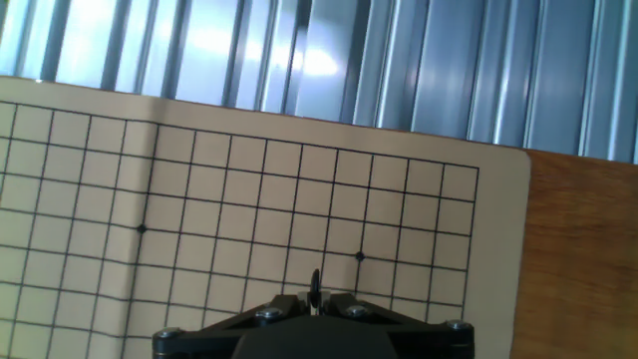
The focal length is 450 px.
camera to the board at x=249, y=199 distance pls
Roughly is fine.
0.30 m

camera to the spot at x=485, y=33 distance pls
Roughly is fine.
0.31 m

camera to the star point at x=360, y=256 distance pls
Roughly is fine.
0.29 m

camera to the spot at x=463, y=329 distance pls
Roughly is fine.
0.12 m

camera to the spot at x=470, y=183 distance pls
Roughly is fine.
0.30 m

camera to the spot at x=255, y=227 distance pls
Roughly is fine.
0.29 m

